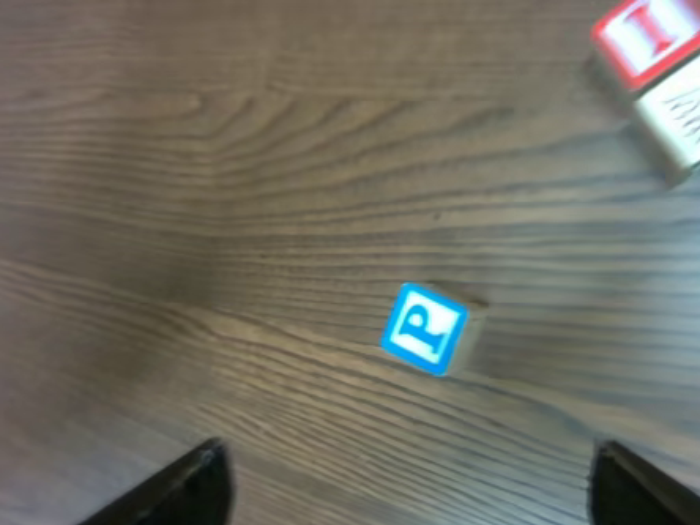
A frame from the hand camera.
Along the approach direction, how far must the gripper still advance to reach the blue-topped block seen at 435,322? Give it in metres.

About 0.107 meters

Check whether the end effector's approach axis comes within 0.015 meters of the blue-topped block seen at 435,322. (yes/no)

No

